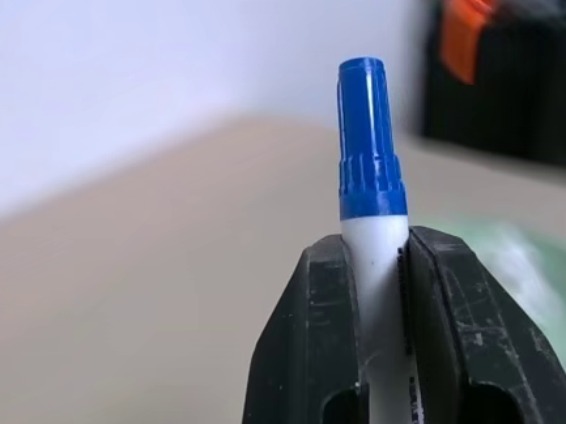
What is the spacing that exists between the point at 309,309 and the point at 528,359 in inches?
1.12

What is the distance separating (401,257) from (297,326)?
0.101 feet

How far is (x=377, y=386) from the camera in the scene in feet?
0.30

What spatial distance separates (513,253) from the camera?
43.1cm

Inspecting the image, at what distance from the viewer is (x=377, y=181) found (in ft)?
0.31

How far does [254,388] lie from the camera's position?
0.07m

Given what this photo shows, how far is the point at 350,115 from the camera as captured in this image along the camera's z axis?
0.327 ft

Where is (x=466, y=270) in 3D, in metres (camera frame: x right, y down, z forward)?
(0.028, 0.009, 0.076)

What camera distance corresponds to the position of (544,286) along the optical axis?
39.6cm

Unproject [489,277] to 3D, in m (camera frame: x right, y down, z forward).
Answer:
(0.031, 0.010, 0.075)

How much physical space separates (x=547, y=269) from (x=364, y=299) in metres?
0.38

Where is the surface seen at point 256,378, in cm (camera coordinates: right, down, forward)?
(-0.3, 2.1, 6.7)

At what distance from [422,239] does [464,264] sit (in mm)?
13

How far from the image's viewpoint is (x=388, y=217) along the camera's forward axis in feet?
0.31

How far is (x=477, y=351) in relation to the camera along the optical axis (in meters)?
0.06

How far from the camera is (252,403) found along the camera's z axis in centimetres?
6.4
